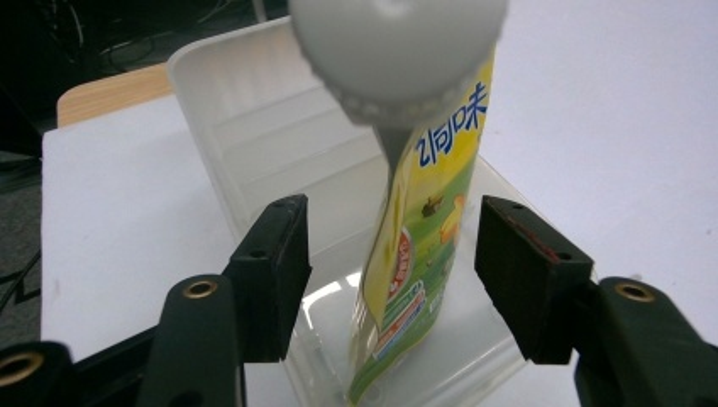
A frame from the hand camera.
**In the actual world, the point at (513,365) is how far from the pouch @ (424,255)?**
9.5 centimeters

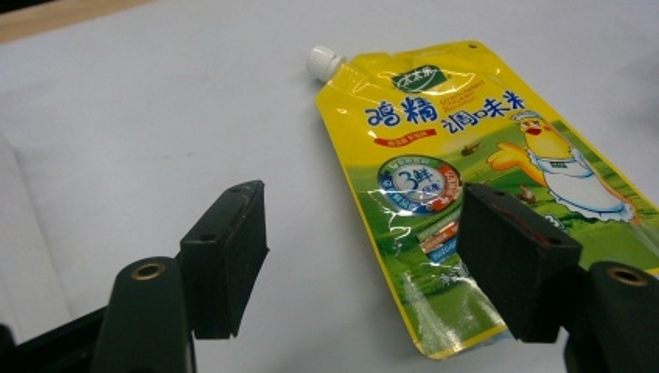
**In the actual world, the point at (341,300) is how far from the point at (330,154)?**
8.6 centimeters

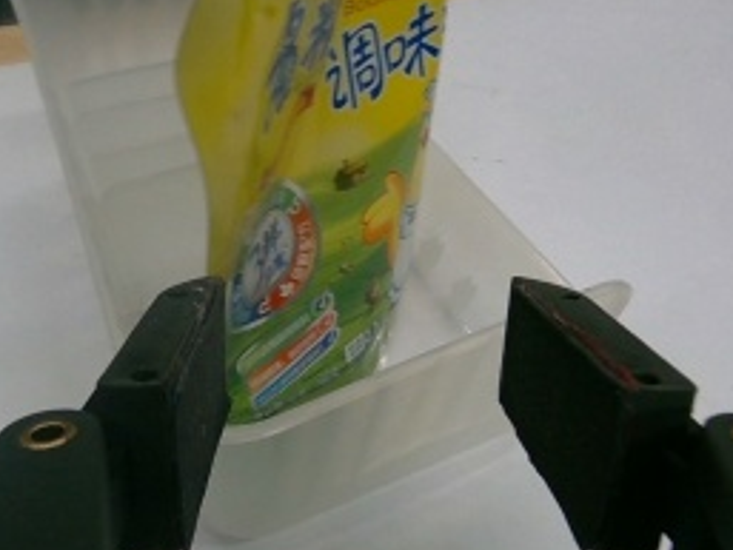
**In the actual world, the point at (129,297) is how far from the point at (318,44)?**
14.3 centimeters

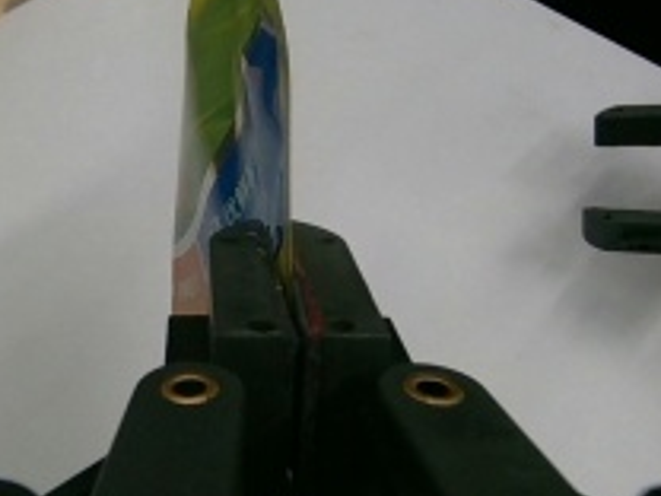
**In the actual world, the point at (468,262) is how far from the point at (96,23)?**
25.8 centimeters

